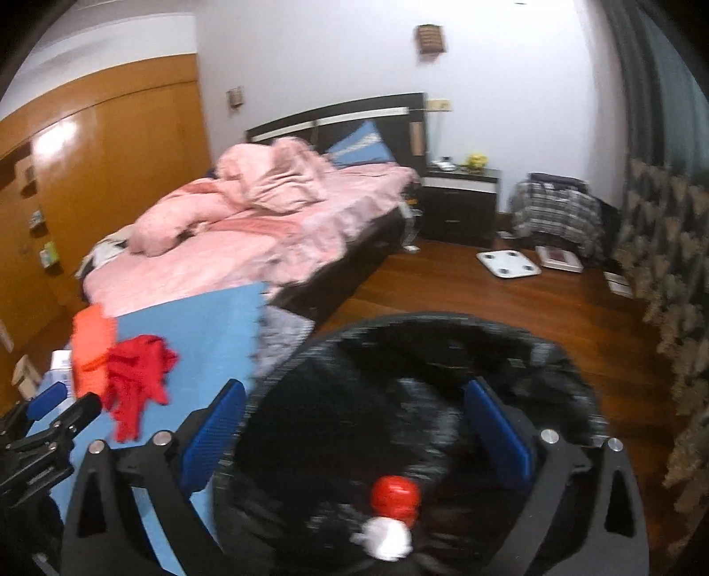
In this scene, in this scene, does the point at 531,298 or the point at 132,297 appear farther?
the point at 531,298

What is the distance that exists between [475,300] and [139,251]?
1648mm

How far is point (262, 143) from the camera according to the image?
2.38 meters

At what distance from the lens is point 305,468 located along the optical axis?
0.26 m

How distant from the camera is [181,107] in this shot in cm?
222.4

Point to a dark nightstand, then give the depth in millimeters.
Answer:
[461, 204], 1504 millimeters

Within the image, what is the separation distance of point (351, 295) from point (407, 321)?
3.262 feet

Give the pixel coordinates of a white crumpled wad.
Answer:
[385, 538]

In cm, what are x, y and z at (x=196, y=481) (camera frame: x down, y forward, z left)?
(5.5, 6.0, 4.9)

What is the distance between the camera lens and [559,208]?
124.6 cm

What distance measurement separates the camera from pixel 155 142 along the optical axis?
2.15 meters

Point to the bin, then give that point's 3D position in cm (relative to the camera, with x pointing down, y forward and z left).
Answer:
(443,325), at (2.7, 30.0, -10.1)

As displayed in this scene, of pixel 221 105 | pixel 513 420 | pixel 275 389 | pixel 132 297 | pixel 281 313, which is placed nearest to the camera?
pixel 513 420

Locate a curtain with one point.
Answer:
(665, 265)

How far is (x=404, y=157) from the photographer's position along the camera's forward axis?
5.862 feet

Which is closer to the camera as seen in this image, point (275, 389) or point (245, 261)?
point (275, 389)

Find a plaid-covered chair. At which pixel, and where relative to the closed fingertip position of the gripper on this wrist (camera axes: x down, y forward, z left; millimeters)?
(553, 212), offset (-590, 1154, -1226)

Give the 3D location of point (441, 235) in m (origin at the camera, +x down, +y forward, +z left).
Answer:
(-0.443, 1.688, -0.569)

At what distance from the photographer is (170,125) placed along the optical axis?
222.3 centimetres

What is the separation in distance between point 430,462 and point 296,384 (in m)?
0.20

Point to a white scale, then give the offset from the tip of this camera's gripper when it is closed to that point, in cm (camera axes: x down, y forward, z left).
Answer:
[508,263], offset (-26.3, 125.4, -88.2)

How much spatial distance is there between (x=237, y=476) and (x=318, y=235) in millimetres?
951

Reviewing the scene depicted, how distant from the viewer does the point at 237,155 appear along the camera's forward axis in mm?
1146
